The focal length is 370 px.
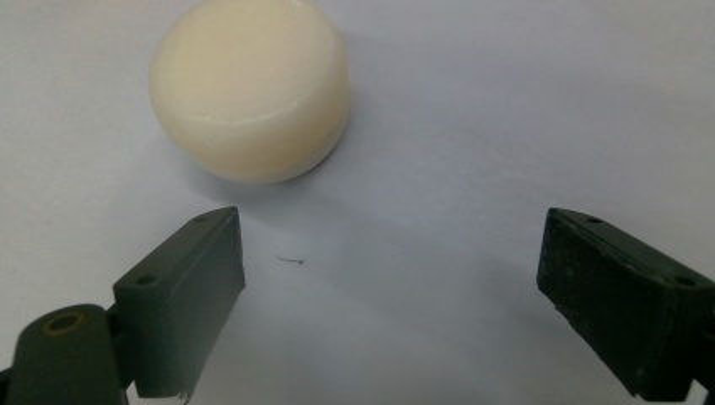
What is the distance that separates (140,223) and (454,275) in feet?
0.378

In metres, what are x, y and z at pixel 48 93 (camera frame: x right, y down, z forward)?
(-0.137, -0.049, 0.162)

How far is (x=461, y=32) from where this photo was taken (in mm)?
155

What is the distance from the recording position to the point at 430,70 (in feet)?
0.491

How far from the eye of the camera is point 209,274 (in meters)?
0.078

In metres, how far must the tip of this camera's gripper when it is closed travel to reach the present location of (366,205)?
0.021

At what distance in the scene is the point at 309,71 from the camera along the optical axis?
4.44 inches

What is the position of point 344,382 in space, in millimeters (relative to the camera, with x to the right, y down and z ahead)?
(-3, 55, 113)

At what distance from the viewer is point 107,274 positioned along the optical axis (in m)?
0.130

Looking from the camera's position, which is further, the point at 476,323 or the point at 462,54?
the point at 462,54

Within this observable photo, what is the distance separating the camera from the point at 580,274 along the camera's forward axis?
0.258 ft

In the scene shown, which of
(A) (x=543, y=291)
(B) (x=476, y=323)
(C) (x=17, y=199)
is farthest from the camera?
(C) (x=17, y=199)

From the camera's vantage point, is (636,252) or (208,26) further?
(208,26)

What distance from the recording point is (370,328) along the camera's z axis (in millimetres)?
117

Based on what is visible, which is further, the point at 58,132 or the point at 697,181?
the point at 58,132

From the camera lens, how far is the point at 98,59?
0.166 metres

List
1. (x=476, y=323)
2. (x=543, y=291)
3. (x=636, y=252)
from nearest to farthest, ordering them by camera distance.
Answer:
(x=636, y=252) → (x=543, y=291) → (x=476, y=323)

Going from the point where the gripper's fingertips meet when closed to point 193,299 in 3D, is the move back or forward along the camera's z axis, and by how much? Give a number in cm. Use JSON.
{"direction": "back", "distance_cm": 4.2}

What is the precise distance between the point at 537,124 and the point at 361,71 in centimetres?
7.2

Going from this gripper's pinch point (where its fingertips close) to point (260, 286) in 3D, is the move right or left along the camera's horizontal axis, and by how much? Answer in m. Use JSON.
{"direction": "left", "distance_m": 0.042}

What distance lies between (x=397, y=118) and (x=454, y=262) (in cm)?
5.9

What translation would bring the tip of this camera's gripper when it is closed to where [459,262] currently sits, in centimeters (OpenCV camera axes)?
(2.6, 1.1, 1.0)

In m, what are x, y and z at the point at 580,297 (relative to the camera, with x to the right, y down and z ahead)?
(0.049, 0.021, 0.079)

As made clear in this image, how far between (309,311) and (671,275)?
0.307ft

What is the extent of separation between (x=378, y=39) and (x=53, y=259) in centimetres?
15.4

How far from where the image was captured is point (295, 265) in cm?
12.6
